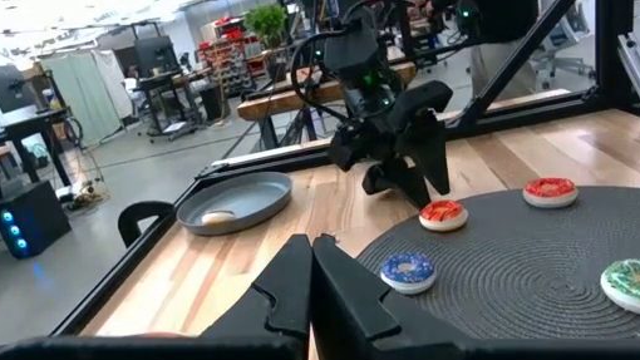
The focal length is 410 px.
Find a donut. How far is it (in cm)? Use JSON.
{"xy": [639, 281], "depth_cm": 29.7}
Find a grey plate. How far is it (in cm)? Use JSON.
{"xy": [254, 195], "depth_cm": 73.0}
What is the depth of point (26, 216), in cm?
319.1
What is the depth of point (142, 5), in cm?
503.0
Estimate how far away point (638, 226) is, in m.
0.38
